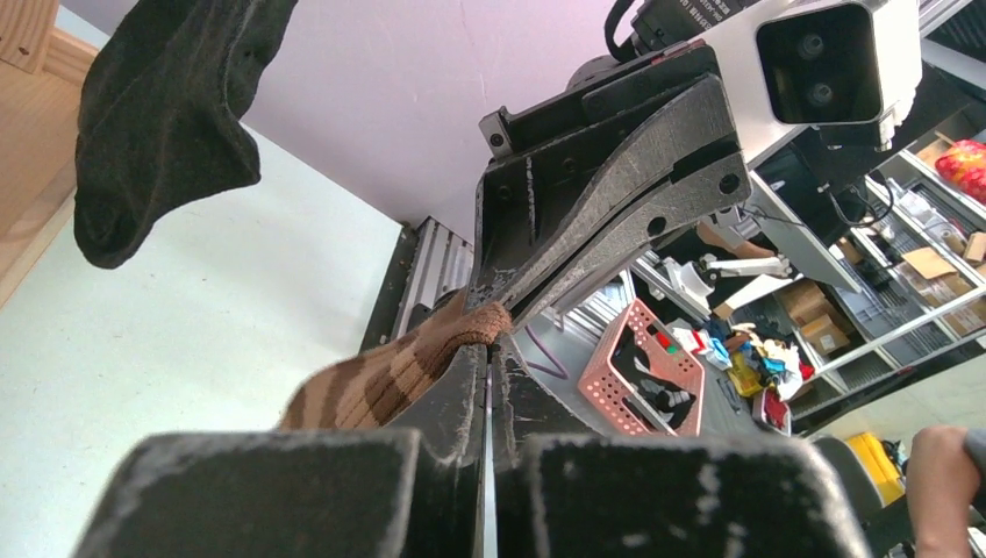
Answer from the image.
left or right: which way does the brown sock near [408, 369] go to reach the black sock near [165, 148]?
Left
Is the brown sock near [408, 369] a place that the black sock near [165, 148] reaches by moving closer to the camera or farther from the camera?
Closer
is the black sock near [165, 148] down or up from the brown sock near [408, 369] in the photo? one word answer
Up
